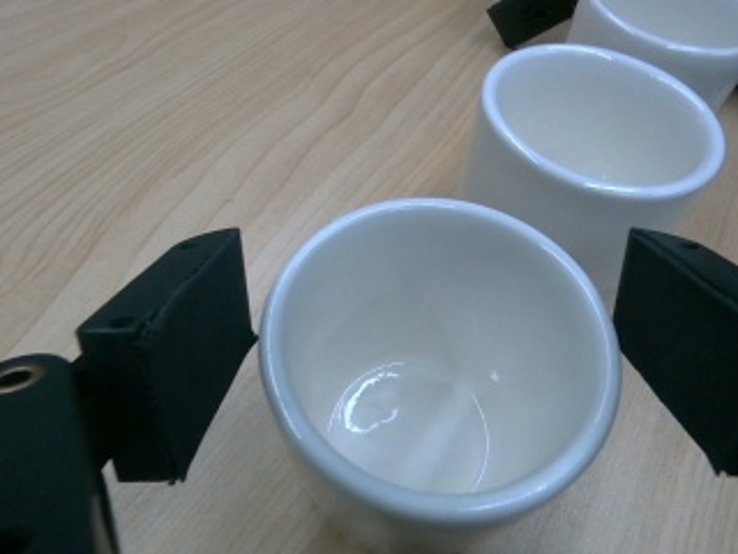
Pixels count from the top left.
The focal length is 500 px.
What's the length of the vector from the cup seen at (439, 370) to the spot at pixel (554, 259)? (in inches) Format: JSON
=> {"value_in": 2.1}
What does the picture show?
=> A dark gripper is positioned around a white cup on a light wooden surface, with two more white cups behind it.
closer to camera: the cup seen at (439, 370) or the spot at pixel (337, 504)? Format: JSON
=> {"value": "spot at pixel (337, 504)"}
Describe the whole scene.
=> Three white, glossy cups stand in a diagonal row on a light wood-grain surface, with the farthest one cut off by the edge of the view. Two dark gripper fingers sit on either side of the nearest cup. Another dark object is partly visible at the top, near the farthest cup.
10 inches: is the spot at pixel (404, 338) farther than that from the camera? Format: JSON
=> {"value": false}
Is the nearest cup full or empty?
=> Empty
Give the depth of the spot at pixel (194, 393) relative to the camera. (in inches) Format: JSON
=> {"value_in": 3.3}
